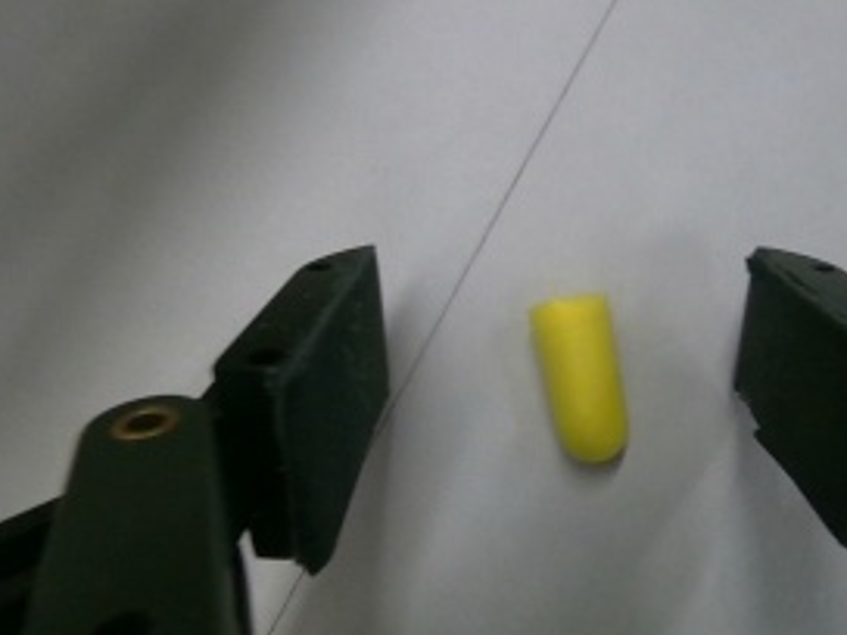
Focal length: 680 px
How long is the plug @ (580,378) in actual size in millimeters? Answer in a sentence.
It comes to about 26 millimeters.
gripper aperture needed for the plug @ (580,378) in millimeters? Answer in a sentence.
I'd put it at 11 millimeters.
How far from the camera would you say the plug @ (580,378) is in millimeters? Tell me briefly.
99 millimeters, roughly.
